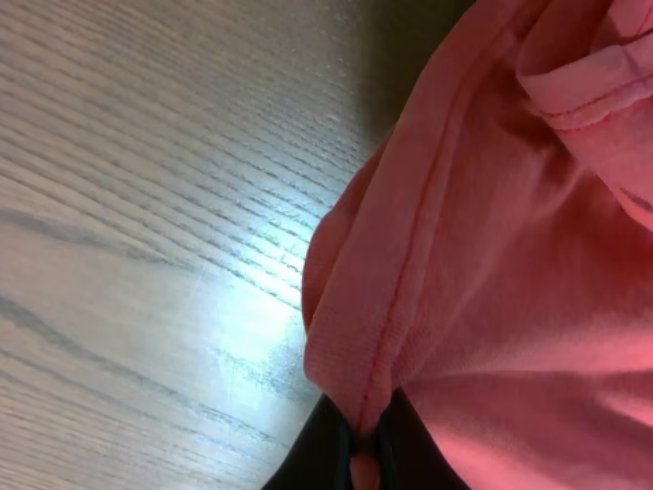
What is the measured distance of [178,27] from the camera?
167 mm

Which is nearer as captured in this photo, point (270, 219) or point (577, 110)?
point (577, 110)

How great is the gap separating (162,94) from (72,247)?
8.0 centimetres

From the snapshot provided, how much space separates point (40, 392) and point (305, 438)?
219mm

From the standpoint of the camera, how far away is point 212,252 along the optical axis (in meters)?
0.196

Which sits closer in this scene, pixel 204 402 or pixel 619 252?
pixel 619 252

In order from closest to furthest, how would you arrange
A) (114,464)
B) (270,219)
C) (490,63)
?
(490,63), (270,219), (114,464)

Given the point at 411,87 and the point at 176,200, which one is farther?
the point at 176,200

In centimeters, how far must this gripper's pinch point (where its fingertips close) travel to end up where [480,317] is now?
7.8

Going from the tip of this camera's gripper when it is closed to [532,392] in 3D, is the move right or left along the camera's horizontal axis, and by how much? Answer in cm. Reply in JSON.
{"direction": "right", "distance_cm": 7.4}

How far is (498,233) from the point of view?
0.152 m

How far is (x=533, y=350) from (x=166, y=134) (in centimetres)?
16.5

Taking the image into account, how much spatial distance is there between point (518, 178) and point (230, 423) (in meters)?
0.178

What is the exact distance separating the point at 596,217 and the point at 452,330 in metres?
0.070

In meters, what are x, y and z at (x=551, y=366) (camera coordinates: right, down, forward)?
(0.088, 0.048, 0.165)

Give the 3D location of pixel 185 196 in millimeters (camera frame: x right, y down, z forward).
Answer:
(-58, -20, 189)

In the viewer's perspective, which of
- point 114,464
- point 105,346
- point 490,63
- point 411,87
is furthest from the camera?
point 114,464

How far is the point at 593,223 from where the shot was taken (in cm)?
15.9

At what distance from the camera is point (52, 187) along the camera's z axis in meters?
0.193

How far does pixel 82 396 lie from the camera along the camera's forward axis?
0.750 ft

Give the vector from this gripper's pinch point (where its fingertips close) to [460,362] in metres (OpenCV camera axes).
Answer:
(0.042, 0.009, 0.063)

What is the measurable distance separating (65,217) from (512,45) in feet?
0.623

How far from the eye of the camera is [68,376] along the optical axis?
0.225 m

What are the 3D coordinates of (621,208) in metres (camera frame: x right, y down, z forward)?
(0.112, -0.014, 0.159)

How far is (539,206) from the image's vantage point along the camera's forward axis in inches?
6.08

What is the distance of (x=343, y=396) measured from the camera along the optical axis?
80mm

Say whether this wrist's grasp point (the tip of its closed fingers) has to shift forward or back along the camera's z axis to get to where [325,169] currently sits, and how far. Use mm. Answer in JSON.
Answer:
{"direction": "forward", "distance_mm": 84}
